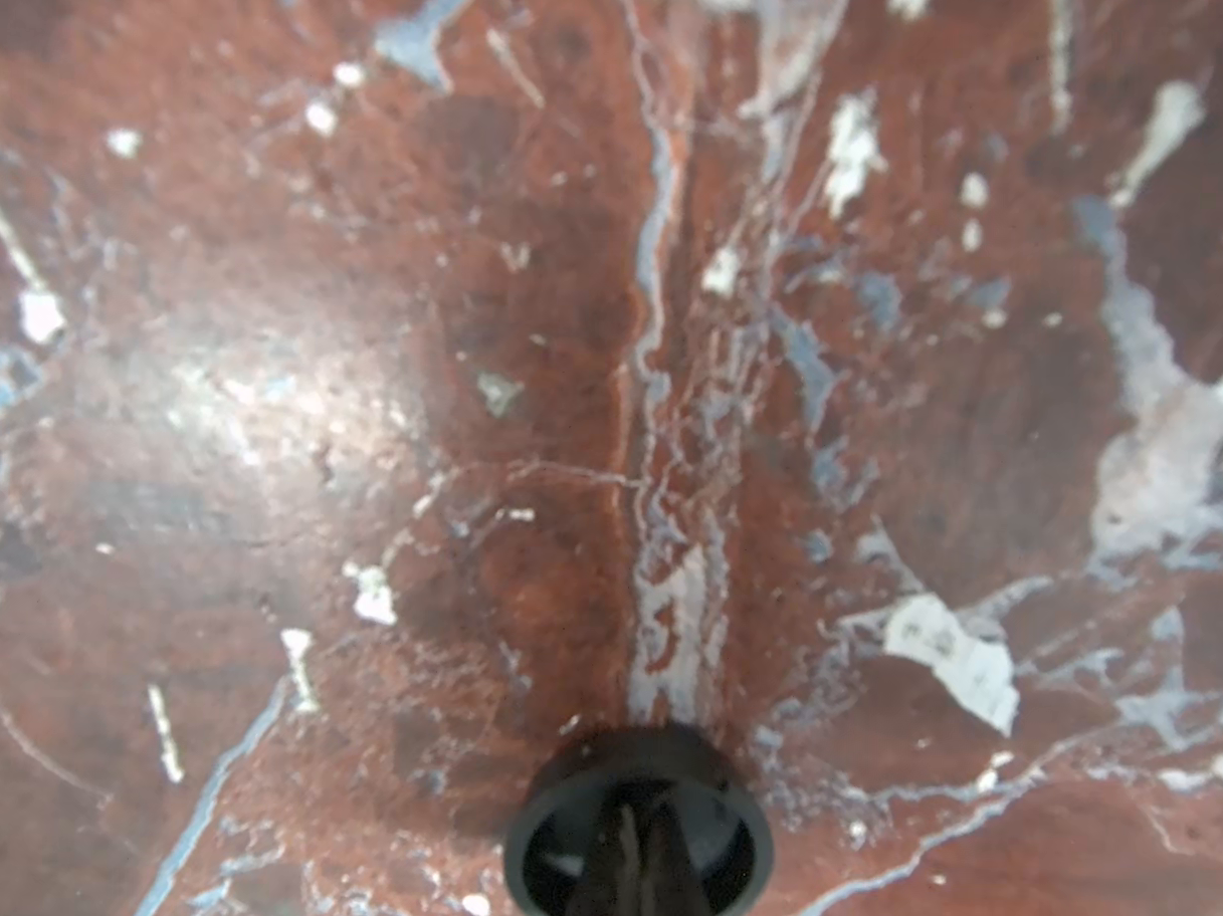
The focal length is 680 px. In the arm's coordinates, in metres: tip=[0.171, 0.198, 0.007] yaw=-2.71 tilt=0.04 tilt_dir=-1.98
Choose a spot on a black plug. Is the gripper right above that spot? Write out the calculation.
Black plug: at (544, 819)
Where the gripper would land: (635, 817)
Error right in the picture ≈ -0.013 m
Error up in the picture ≈ 0.008 m
Picture right, in the arm's axes = (cos(yaw), sin(yaw)) = (cos(-2.71), sin(-2.71)) = (-0.908, -0.418)
Picture up, in the arm's axes = (-sin(yaw), cos(yaw)) = (0.418, -0.908)
Move = error right × picture right + error up × picture up = -0.013 × (-0.908, -0.418) + 0.008 × (0.418, -0.908) = (0.015, -0.002) m
Target = tip + move = (0.171, 0.198) + (0.015, -0.002) = (0.186, 0.196) m
Length of the move = √(0.015² + (-0.002)²) = 0.015 m
Lined up (within 0.02 m)? 0.015 < 0.02, so yes
